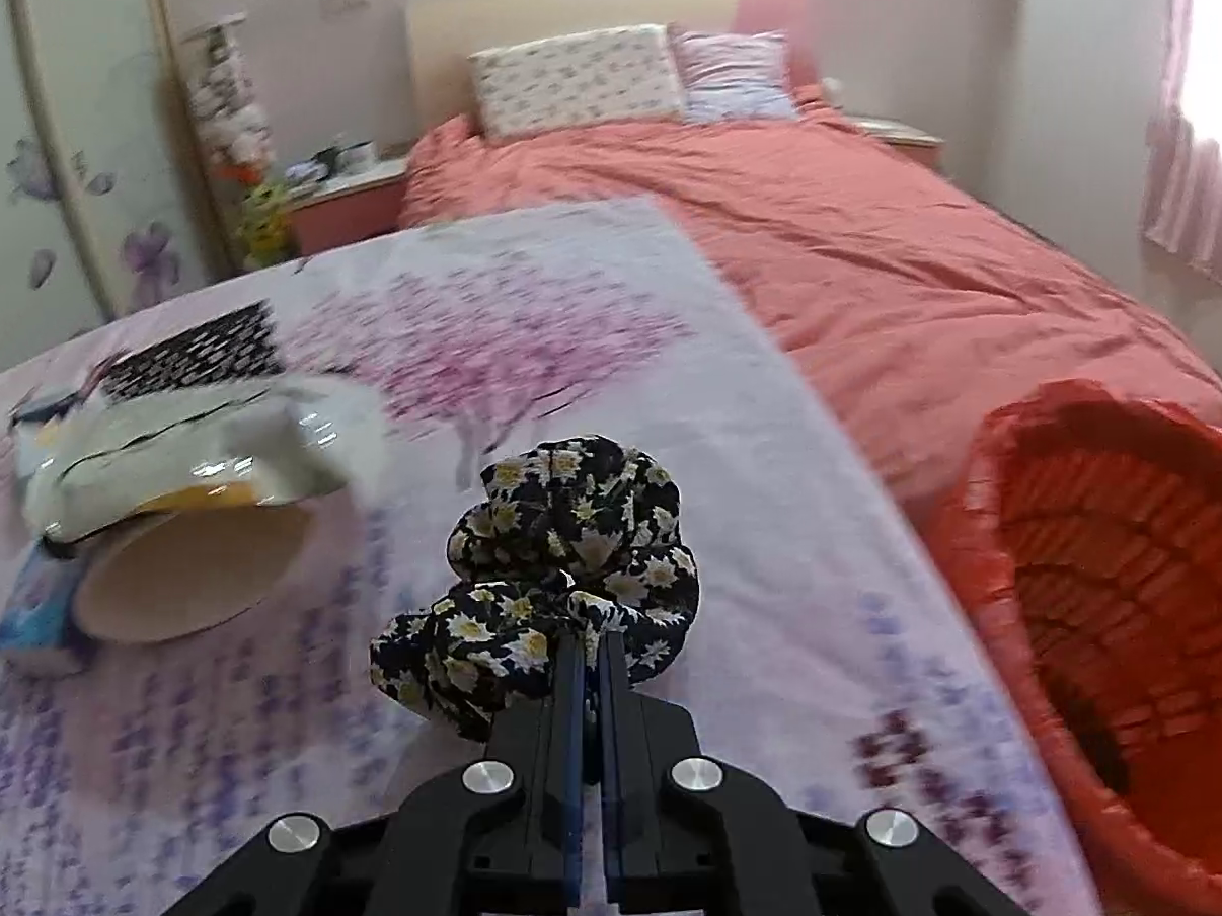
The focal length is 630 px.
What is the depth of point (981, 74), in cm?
198.2
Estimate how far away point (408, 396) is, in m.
0.268
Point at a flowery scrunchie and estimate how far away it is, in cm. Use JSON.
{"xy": [564, 569], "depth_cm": 14.6}
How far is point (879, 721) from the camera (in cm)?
14.3
